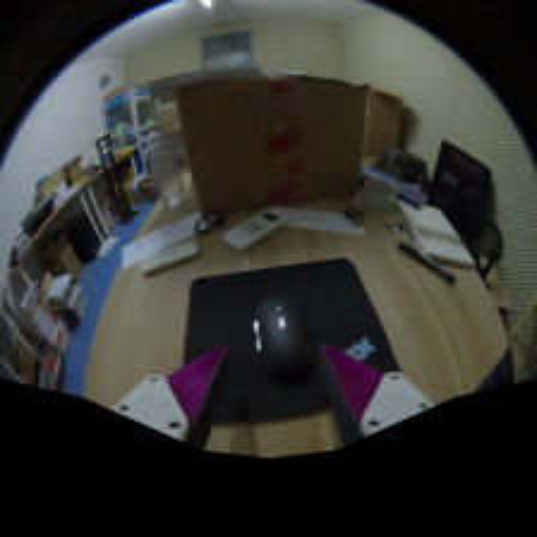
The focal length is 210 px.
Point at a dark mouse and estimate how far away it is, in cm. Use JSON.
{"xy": [286, 348], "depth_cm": 19.5}
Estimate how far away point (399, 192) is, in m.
0.477
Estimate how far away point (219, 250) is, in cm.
37.7
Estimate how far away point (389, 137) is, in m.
1.560
